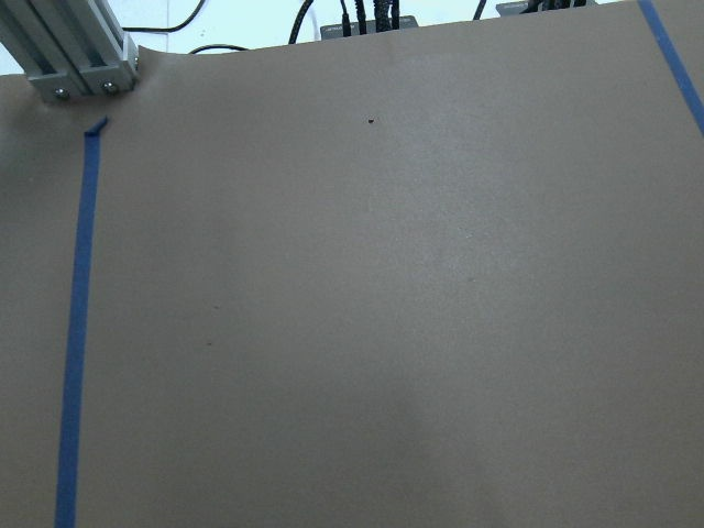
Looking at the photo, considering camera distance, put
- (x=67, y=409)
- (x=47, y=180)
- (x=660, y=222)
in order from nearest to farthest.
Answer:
(x=67, y=409)
(x=660, y=222)
(x=47, y=180)

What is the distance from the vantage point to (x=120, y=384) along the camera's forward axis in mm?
277

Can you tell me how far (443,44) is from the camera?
1.210 ft

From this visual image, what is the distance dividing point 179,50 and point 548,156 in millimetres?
392

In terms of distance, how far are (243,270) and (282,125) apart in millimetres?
107

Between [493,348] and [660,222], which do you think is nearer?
[493,348]

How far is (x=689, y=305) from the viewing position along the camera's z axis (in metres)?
0.284

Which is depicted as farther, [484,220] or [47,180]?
[47,180]

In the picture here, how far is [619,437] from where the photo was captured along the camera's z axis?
25.8 cm

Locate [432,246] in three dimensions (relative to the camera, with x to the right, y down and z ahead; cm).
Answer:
(4.8, -0.9, 30.5)

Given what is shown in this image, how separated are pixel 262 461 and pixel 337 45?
0.938 ft

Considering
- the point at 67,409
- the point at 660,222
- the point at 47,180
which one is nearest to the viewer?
the point at 67,409

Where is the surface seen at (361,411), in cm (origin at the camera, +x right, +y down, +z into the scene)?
(0.4, 7.9, 26.7)

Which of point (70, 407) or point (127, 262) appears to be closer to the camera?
point (70, 407)

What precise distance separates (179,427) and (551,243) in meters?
0.233

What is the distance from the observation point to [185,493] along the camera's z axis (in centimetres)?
25.4

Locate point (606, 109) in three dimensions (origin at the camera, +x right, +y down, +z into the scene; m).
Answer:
(0.170, -0.103, 0.341)

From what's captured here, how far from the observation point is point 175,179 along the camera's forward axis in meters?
0.330

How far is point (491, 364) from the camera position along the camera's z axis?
275 millimetres

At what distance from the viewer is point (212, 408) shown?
27.0 centimetres

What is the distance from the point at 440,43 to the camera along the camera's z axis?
0.370 m

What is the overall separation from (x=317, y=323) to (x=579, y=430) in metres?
0.148

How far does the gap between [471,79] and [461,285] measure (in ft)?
0.508
